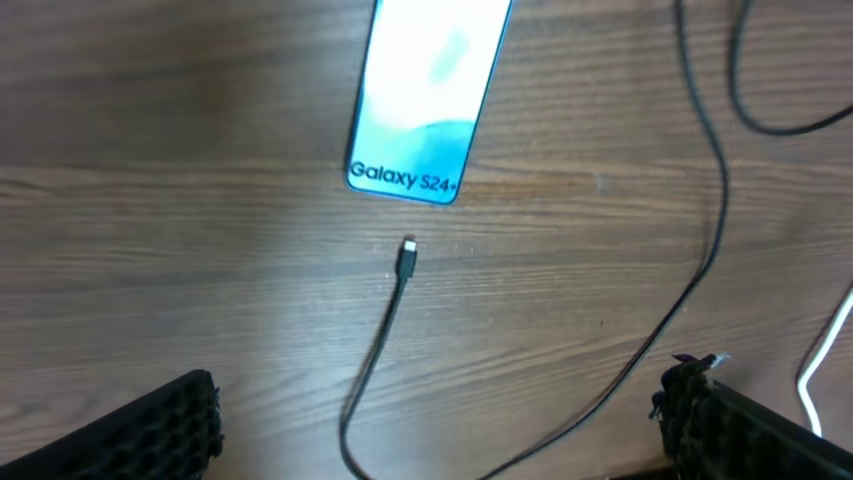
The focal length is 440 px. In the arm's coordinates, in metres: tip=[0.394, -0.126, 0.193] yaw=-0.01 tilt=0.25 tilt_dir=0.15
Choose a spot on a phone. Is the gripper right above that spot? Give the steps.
Phone: pixel (436, 38)
Spot straight below the gripper: (349, 171)
Error right in the picture ≈ 0.053 m
Error up in the picture ≈ 0.076 m
Picture right, in the arm's axes = (cos(yaw), sin(yaw)) = (cos(-0.01), sin(-0.01)) = (1.000, -0.010)
Picture up, in the arm's axes = (-sin(yaw), cos(yaw)) = (0.010, 1.000)
Move = error right * picture right + error up * picture up = 0.053 * (1.000, -0.010) + 0.076 * (0.010, 1.000) = (0.054, 0.075) m
New position = tip + move = (0.394, -0.126) + (0.054, 0.075) = (0.448, -0.051) m
Length of the move = sqrt(0.054^2 + 0.075^2) = 0.092 m
Lined up (within 0.02 m)? 0.092 >= 0.02, so no
